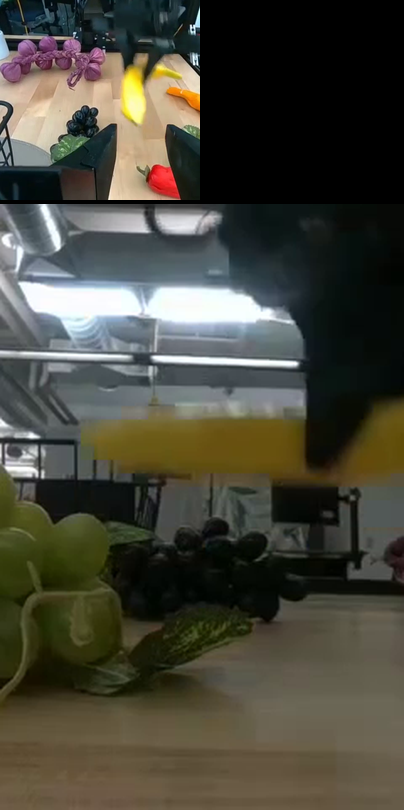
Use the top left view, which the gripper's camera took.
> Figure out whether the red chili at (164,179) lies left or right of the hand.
Relative to my fingers, the red chili at (164,179) is on my right.
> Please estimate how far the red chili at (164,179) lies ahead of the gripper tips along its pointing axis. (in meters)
Ignoring sideways offset, the red chili at (164,179) is ahead of the fingertips along the tool axis by 0.103 meters.
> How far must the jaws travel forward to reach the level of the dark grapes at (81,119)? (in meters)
The axial distance from the jaws to the dark grapes at (81,119) is 0.178 meters.
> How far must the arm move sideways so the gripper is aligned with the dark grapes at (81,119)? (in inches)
The lateral offset of the dark grapes at (81,119) from the gripper fingertips is 3.4 inches left.
